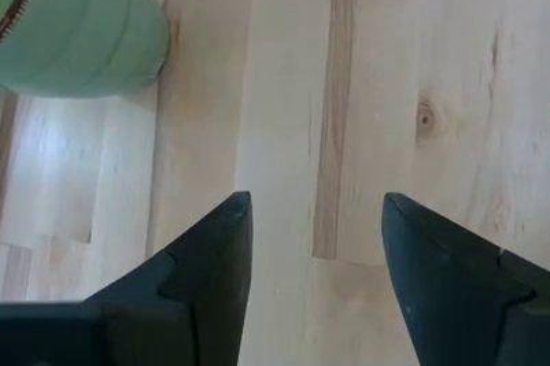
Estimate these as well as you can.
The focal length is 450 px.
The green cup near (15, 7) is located 12.6 cm from the end effector's fingertips.
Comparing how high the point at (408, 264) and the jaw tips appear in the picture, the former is lower.
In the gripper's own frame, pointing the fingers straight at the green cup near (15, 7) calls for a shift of 10.1 cm left and 4.5 cm up.
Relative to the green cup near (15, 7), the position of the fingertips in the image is lower.
